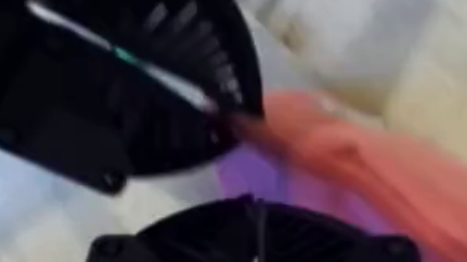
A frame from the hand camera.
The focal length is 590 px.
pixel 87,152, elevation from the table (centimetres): 14
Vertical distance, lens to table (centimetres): 30
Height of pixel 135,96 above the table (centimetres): 14
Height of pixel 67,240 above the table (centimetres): 0
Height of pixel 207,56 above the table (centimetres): 12
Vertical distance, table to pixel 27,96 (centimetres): 16
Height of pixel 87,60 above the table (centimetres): 15
